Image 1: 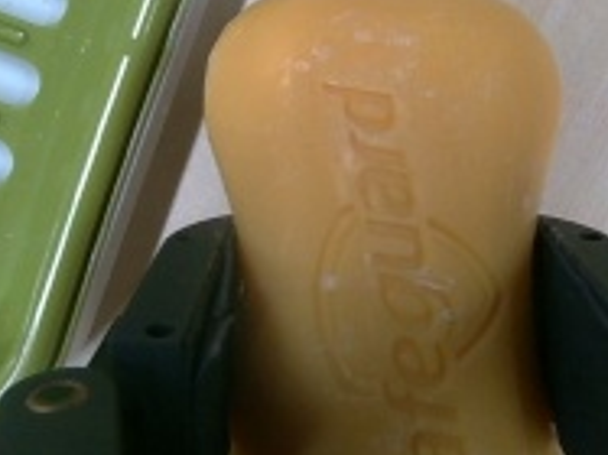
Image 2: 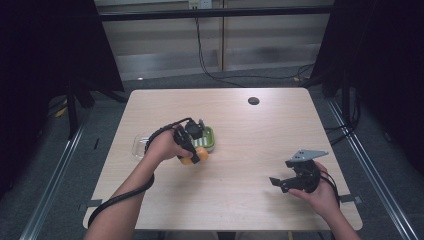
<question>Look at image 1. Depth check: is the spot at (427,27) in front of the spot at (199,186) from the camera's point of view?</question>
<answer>Yes.</answer>
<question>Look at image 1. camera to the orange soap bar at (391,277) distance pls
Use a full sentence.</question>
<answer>Judging by eye, the orange soap bar at (391,277) is 80 mm from the camera.</answer>
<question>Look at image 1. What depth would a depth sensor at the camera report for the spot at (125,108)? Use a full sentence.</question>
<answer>The distance from the camera to the spot at (125,108) is 124 mm.</answer>
